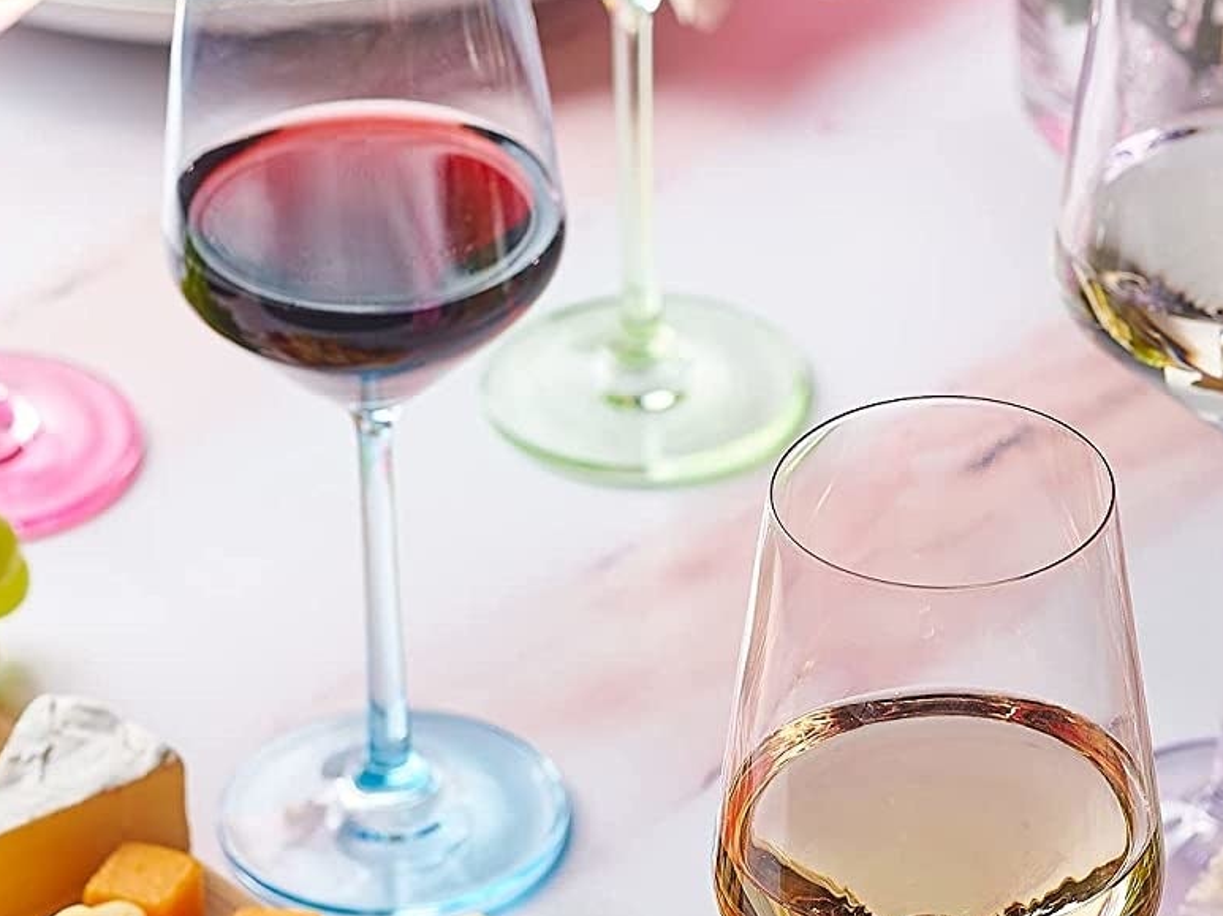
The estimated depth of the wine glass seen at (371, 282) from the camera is 101.6 cm.
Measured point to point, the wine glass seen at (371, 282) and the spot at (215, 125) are 4.4 cm apart.
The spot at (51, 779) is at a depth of 104.9 cm.
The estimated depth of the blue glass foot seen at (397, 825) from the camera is 109.6 cm.
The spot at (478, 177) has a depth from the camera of 102.2 cm.
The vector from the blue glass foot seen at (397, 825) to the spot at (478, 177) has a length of 15.5 cm.
